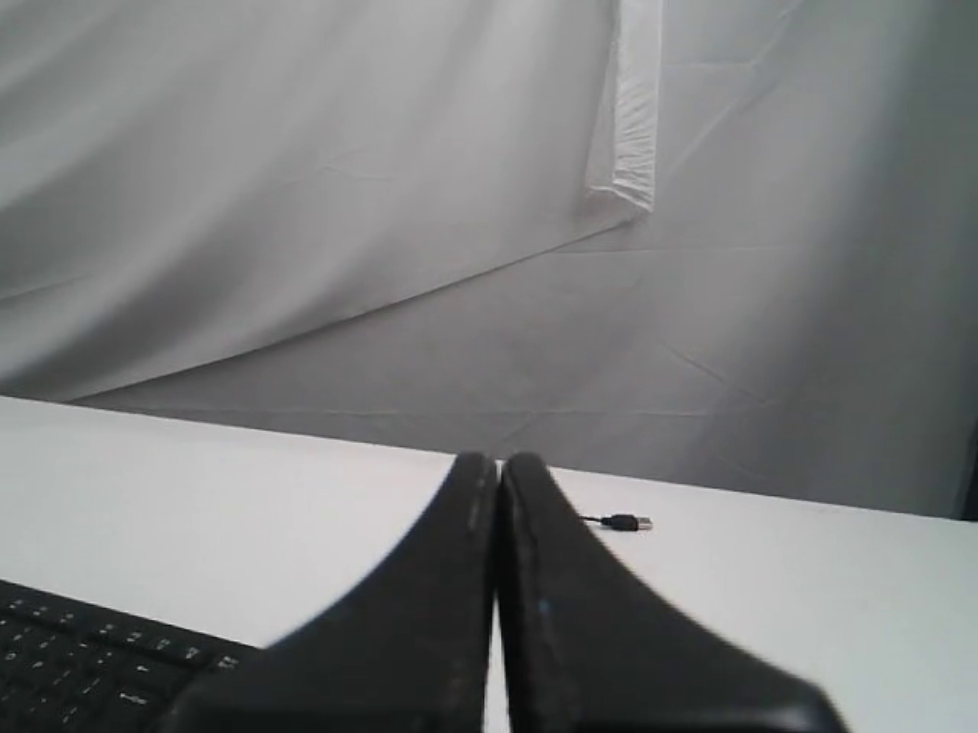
> Is the keyboard near (86, 668) less than 7 in from where the fingers end?
A: Yes B: No
B
